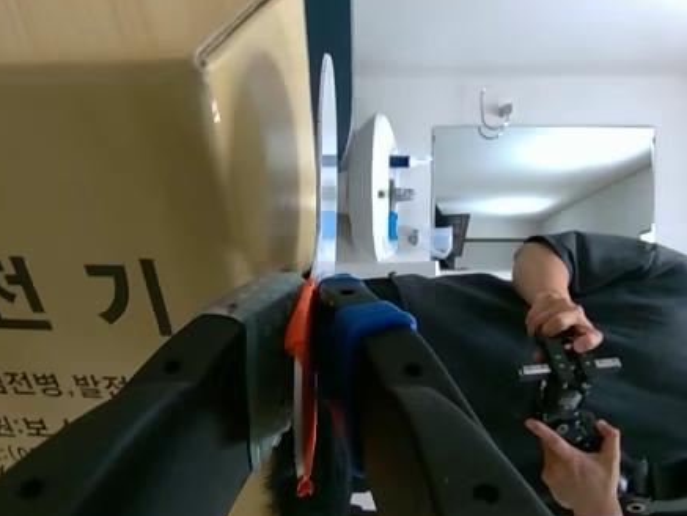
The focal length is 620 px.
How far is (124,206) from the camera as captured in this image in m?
0.118

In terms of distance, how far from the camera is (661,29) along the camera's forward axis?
2160 millimetres

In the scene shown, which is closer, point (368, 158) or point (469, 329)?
point (469, 329)

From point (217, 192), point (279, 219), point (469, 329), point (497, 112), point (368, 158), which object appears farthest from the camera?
point (497, 112)

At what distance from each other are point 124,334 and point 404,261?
2350mm

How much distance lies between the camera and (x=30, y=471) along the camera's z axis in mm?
65

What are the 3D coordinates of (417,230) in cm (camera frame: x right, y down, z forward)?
(31.5, -11.6, 261.8)

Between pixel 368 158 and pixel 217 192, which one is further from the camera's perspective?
pixel 368 158

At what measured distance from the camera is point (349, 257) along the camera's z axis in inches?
97.67

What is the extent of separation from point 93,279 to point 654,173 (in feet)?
9.003

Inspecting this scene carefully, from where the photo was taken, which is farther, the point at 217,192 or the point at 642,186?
the point at 642,186

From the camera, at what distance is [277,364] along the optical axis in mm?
114

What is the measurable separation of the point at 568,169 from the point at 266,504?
2.839 metres

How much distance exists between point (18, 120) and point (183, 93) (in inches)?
1.20

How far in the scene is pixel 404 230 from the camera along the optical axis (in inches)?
103.51

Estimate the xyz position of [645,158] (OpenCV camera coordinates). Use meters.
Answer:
(1.283, -0.425, 2.570)

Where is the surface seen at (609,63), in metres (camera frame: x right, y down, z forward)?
(1.066, -0.780, 2.443)

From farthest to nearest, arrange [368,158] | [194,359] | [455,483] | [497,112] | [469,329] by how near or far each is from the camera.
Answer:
[497,112] → [368,158] → [469,329] → [194,359] → [455,483]

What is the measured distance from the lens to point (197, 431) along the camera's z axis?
0.279ft

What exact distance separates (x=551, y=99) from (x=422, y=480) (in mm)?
2742

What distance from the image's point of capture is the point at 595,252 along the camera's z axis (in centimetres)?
101.5

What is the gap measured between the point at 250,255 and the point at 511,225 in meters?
3.012

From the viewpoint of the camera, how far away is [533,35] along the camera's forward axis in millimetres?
2267
